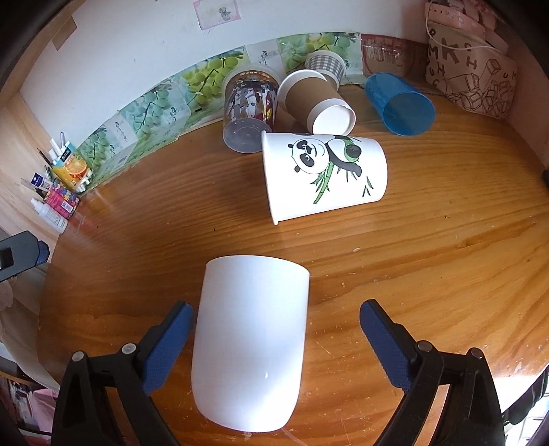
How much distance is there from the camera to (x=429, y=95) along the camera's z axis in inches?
9.69

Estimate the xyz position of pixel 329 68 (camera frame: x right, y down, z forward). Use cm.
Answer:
(7.7, -26.0, 23.1)

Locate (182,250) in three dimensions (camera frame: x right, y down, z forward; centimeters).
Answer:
(-9.2, 0.8, 19.0)

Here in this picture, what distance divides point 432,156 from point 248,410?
276 mm

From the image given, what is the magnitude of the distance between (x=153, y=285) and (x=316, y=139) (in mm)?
191

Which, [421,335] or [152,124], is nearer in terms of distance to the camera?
[421,335]

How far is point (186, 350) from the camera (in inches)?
5.62

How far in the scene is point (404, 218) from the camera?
0.506 ft

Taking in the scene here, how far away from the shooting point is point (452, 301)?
0.373 ft

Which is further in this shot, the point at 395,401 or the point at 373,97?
the point at 373,97

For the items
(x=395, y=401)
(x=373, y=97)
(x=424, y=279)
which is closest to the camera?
(x=395, y=401)

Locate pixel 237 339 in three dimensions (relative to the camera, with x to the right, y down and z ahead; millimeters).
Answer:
(-18, 43, 86)

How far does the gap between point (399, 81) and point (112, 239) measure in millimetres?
435

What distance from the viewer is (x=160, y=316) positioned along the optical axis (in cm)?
16.2

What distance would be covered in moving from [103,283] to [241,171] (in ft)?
0.74

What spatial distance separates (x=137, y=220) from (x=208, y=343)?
8.76 inches

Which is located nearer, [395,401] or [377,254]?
[395,401]

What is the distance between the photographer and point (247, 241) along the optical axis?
0.585 feet

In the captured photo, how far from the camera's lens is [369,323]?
96mm

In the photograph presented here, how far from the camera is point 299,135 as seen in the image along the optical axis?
130 millimetres

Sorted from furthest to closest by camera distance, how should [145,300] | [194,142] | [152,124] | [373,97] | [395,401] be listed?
[152,124] → [194,142] → [373,97] → [145,300] → [395,401]

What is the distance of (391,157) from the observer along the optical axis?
18.8cm

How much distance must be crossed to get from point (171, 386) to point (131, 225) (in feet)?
0.67
